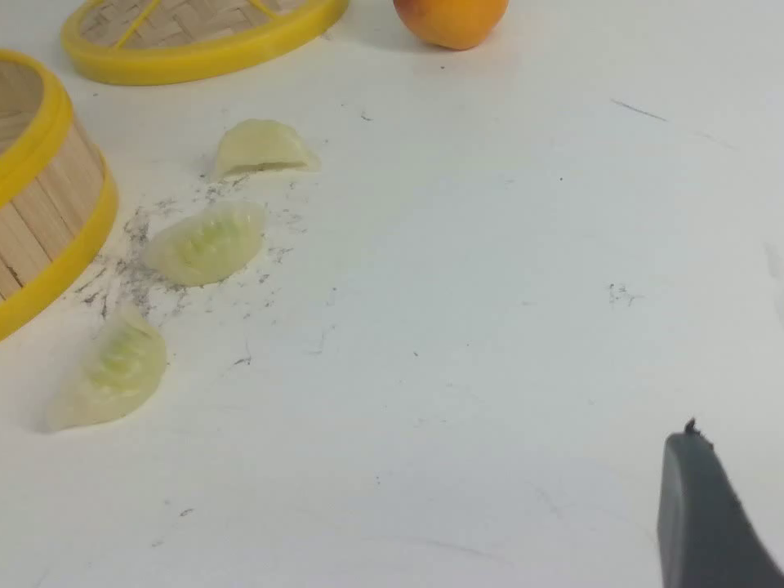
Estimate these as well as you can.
From one end to the other, the pale green dumpling near 209,243 is roughly 5.5 cm.
A grasp on the pale green dumpling near 209,243 requires a jaw opening of about 3.3 cm.
In camera coordinates, the pale green dumpling near 209,243 has a depth of 34.8 cm.
